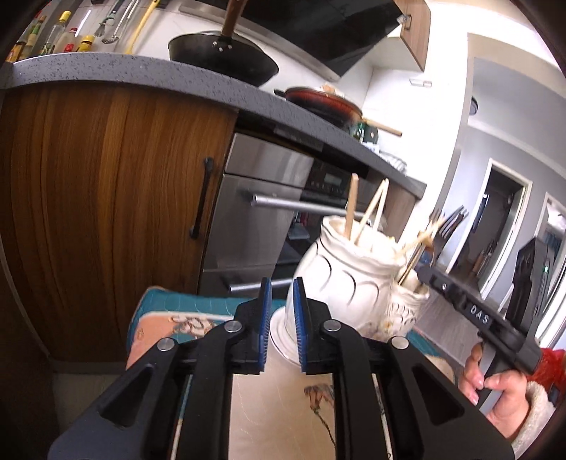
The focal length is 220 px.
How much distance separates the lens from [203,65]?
41.0 cm

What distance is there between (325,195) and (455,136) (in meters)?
0.906

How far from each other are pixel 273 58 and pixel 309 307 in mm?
1089

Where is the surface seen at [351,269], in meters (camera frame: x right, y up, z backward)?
(0.054, -0.028, -0.157)

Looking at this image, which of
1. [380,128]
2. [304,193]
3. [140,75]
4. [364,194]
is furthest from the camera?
[380,128]

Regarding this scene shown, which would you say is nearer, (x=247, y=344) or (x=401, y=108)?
(x=247, y=344)

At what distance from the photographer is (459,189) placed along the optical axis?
2.525m

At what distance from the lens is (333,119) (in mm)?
705

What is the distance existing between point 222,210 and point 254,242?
0.118 metres

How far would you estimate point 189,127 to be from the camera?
29.5 centimetres

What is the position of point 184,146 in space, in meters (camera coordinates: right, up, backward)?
(-0.152, 0.137, -0.306)

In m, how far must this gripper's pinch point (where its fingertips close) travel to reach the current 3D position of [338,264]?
0.056

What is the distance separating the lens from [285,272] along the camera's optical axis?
608 millimetres

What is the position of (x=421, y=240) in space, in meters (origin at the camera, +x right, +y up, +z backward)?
(0.192, -0.012, -0.251)

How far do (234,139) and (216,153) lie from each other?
0.132ft

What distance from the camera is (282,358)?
0.209m

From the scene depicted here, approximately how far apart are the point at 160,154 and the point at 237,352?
1.064 feet

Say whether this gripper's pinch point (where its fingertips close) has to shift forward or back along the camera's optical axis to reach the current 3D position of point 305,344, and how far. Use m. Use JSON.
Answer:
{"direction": "back", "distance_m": 0.058}

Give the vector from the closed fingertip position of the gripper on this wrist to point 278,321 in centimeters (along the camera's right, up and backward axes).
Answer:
(-0.1, -6.7, -10.2)

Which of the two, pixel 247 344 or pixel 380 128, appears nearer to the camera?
pixel 247 344

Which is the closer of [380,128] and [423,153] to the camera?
[380,128]

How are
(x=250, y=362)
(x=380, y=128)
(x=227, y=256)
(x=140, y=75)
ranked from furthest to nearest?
(x=380, y=128), (x=227, y=256), (x=140, y=75), (x=250, y=362)

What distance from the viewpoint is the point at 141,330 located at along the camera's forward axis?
0.586 feet

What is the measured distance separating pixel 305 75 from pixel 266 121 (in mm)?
710

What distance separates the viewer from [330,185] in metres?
0.548

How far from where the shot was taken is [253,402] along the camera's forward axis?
15.1 centimetres

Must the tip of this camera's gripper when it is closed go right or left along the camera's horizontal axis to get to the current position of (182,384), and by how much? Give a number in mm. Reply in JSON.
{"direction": "left", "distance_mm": 35}
